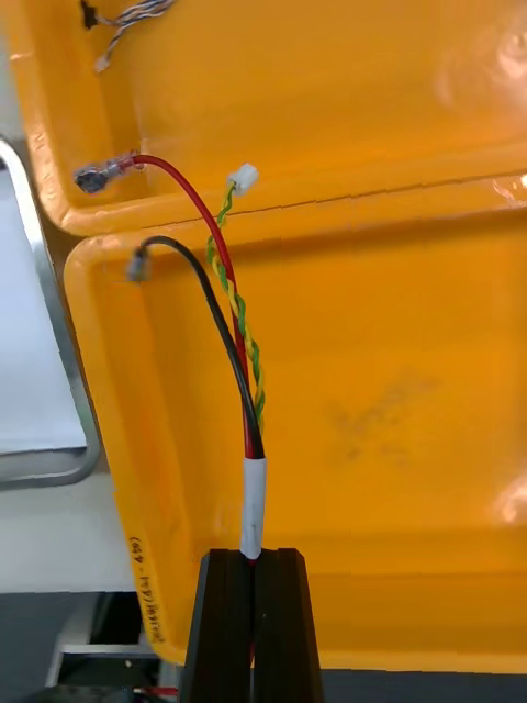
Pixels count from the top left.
Depth reading at the yellow bin located at <384, 374> (cm)? Just the number.

30.5

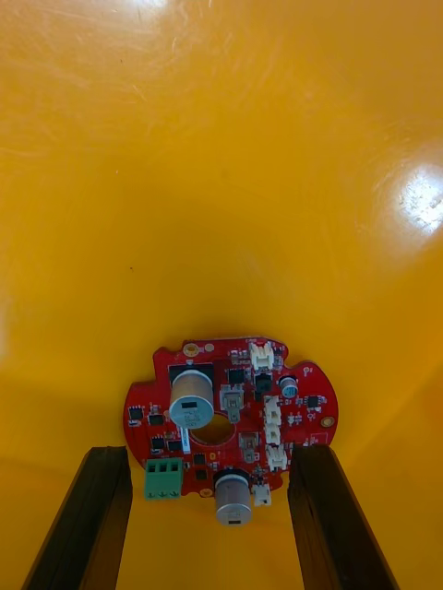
Depth reading at the circuit board located at <232, 419> (cm)? Just the number.

14.4

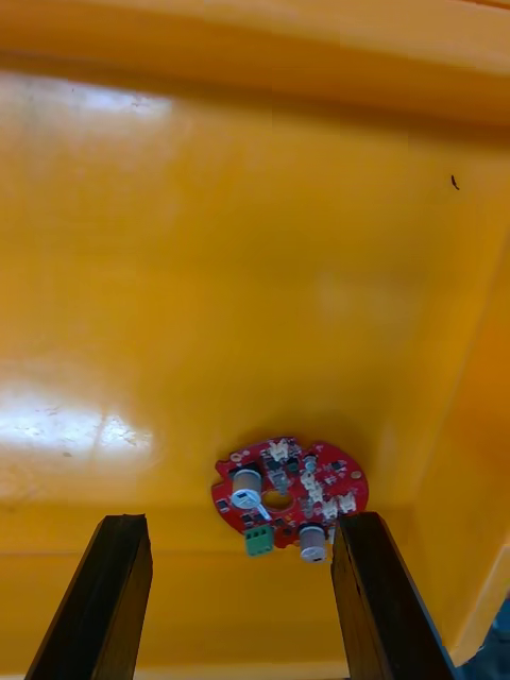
Depth reading at the board located at <289, 495> (cm)? Just the number.

24.7

